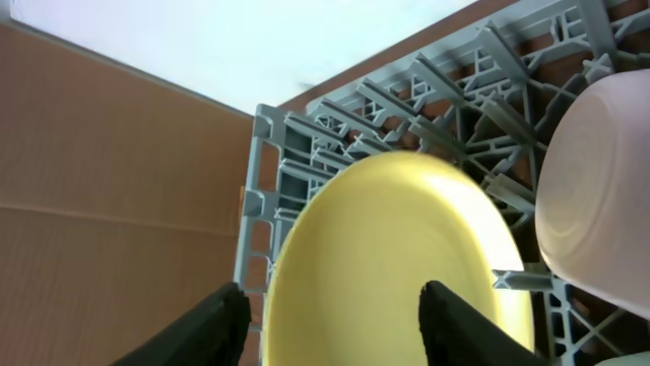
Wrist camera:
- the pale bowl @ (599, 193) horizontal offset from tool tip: Right by 11 centimeters
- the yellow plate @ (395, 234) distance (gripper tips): 11 centimeters
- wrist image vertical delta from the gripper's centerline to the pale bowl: Up by 1 centimeter
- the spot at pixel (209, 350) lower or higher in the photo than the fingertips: Lower
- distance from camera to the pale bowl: 13 centimeters
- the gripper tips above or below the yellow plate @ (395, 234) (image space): Below
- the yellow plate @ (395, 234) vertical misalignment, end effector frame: Down by 4 centimeters
